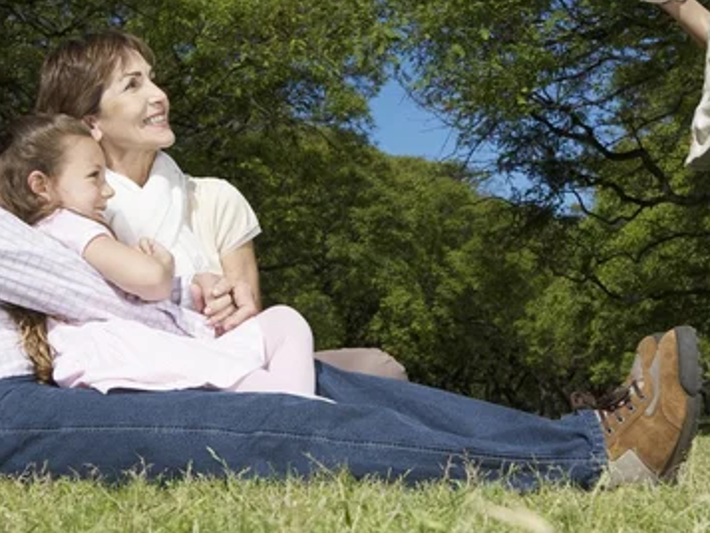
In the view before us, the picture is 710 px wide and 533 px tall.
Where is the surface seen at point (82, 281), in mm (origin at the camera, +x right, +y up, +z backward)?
(-887, -48, -4035)

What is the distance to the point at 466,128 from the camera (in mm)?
16031

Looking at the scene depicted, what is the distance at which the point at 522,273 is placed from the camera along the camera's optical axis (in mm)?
34882

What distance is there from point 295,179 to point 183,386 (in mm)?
17921

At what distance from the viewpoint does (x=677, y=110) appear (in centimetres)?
1869

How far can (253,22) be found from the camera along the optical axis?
1705 centimetres

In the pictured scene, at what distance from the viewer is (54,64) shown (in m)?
4.84

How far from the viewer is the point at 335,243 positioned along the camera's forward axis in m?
31.1

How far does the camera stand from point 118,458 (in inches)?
151

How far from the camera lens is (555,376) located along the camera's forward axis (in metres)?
49.3

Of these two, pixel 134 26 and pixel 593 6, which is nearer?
pixel 593 6

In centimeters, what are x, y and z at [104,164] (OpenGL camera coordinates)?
(-91, 37, -448)

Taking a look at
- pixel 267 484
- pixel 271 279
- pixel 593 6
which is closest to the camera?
pixel 267 484

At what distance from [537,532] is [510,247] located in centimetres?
1982

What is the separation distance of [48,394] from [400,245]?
29781 millimetres

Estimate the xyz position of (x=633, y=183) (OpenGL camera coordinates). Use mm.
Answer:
(5394, 1600, -23990)

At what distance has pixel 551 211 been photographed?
19.5 m

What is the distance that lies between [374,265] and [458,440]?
28422mm

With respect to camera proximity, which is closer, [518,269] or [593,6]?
[593,6]

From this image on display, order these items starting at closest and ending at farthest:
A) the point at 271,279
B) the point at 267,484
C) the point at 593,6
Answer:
1. the point at 267,484
2. the point at 593,6
3. the point at 271,279

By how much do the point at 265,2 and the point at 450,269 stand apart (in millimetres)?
21904

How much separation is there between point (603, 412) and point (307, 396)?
987 millimetres
